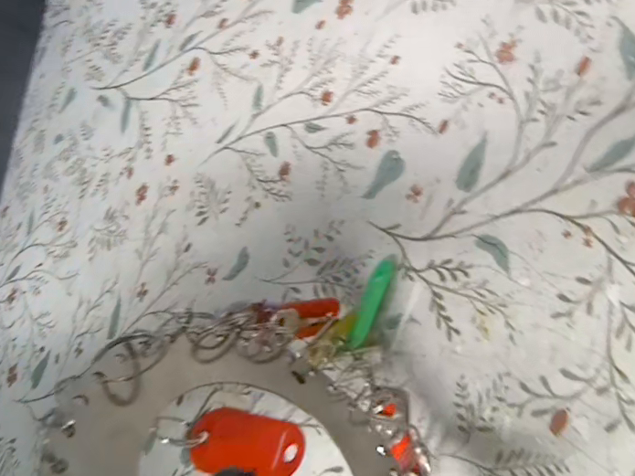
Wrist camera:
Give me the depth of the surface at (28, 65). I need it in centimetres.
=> About 86.8 cm
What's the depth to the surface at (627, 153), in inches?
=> About 9.7 in
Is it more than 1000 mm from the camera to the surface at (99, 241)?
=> No
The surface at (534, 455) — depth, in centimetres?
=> About 26.1 cm
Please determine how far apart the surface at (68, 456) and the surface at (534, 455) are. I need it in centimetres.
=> About 17.0 cm
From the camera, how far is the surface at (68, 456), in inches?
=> About 8.1 in
